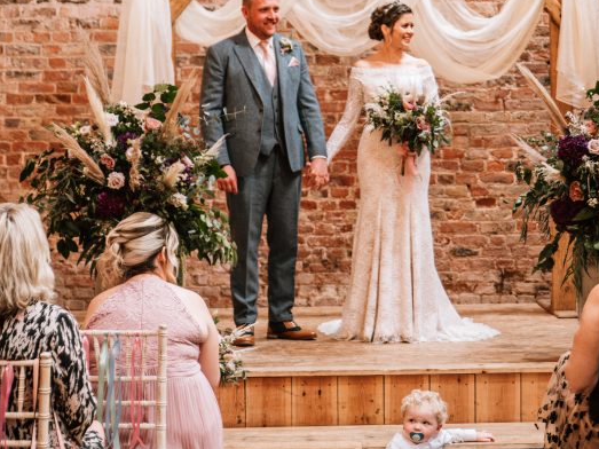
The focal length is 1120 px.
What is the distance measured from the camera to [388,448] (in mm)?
4589

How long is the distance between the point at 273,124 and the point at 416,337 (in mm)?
1395

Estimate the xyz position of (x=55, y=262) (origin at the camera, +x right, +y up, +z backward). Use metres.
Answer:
(-1.73, -0.27, -8.16)

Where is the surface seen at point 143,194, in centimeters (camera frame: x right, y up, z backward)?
(-71, 14, -523)

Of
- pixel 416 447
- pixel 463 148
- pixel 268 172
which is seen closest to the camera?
pixel 416 447

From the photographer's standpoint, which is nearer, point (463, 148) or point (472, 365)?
point (472, 365)

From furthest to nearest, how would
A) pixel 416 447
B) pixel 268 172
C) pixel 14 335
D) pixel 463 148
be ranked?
pixel 463 148 → pixel 268 172 → pixel 416 447 → pixel 14 335

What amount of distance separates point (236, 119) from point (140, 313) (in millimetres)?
2400

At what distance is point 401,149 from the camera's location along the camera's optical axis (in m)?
6.08

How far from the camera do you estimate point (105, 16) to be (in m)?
7.98

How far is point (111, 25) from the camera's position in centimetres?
798

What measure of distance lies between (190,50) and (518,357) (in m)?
3.58

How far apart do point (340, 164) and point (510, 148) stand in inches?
47.8

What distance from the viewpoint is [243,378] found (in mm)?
4882

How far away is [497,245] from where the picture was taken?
788 cm

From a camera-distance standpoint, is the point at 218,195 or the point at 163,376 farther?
the point at 218,195

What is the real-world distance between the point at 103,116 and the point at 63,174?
34 cm

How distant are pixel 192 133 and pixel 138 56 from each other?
1.35 m

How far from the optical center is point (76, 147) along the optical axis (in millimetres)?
5090

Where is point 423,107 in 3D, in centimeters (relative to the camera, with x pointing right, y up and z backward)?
(67, 64, -600)

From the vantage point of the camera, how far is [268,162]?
6110 mm

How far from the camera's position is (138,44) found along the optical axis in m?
6.46
